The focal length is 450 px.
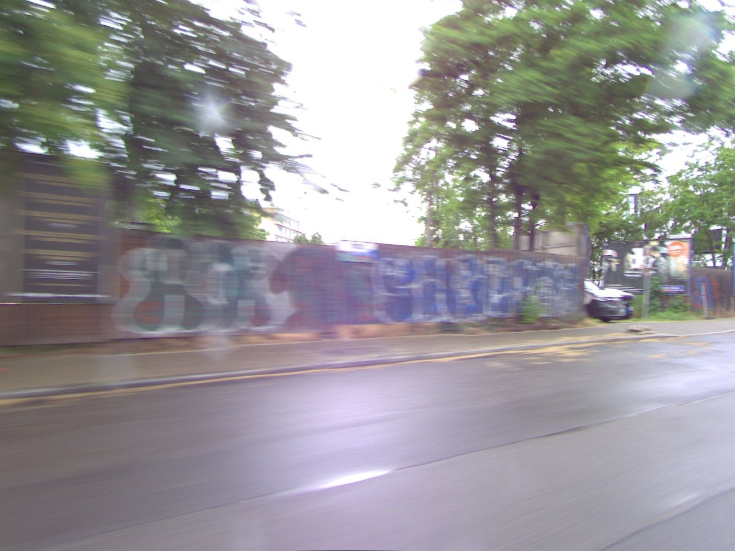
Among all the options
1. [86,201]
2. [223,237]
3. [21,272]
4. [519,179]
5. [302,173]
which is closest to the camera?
[21,272]

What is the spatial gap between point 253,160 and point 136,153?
7.50ft

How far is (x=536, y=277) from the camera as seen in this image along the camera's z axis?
1502 cm

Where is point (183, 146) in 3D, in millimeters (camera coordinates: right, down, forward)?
(-3166, -2127, 7656)

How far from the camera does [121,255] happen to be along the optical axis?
8.64m

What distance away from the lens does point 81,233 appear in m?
8.27

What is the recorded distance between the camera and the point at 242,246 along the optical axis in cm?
998

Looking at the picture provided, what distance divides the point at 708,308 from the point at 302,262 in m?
21.3

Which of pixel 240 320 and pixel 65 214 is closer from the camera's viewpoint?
pixel 65 214

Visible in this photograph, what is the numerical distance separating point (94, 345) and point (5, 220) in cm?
257

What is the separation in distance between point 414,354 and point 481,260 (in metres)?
6.36

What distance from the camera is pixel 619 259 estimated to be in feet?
76.6

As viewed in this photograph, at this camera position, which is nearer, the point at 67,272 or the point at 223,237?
the point at 67,272

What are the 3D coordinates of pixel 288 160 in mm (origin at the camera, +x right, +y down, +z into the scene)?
(-1622, -2267, 9217)

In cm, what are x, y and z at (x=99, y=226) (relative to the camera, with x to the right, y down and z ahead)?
(-508, -90, 840)

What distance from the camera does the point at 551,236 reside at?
58.8ft

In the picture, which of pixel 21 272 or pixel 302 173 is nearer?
pixel 21 272

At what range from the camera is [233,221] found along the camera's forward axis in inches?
378

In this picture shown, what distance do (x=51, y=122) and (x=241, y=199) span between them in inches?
179

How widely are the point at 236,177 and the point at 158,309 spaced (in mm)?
3029

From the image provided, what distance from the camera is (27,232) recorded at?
781 centimetres

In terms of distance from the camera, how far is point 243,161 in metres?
9.11

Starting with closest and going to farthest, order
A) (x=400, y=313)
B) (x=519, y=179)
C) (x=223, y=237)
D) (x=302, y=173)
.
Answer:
(x=223, y=237), (x=302, y=173), (x=400, y=313), (x=519, y=179)
